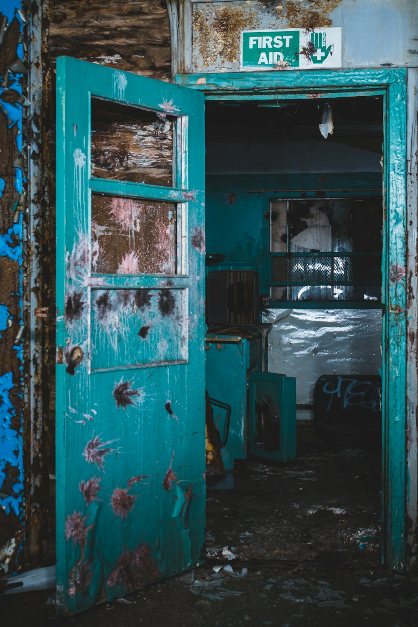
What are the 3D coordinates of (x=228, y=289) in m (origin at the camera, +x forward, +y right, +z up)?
(5.10, 0.18, 0.23)

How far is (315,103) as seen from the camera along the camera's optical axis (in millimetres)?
2775

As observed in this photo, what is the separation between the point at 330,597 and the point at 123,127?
223 cm

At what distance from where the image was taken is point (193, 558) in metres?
2.52

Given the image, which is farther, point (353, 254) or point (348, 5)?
point (353, 254)

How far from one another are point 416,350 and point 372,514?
3.84 feet

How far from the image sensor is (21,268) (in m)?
2.48

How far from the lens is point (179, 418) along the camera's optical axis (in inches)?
96.3

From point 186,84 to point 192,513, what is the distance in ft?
6.48

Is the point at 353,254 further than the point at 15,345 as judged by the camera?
Yes

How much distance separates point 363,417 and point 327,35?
3.50 metres

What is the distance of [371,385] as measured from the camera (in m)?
5.16

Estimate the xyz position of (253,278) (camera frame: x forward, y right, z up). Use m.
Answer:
(5.08, 0.41, 0.32)

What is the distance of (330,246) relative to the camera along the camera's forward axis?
5.82 m

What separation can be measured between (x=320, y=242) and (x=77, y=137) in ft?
13.4

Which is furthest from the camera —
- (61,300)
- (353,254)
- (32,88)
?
(353,254)

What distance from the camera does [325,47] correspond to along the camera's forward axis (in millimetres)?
2541

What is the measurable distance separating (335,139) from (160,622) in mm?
4940

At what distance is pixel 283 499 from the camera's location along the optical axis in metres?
3.48

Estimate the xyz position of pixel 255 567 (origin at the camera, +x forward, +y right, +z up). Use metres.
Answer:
(2.55, 0.21, -1.17)

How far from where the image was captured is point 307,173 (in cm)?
578

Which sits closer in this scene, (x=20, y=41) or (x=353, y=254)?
(x=20, y=41)

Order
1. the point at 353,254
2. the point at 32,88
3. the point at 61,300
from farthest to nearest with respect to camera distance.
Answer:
the point at 353,254 > the point at 32,88 > the point at 61,300
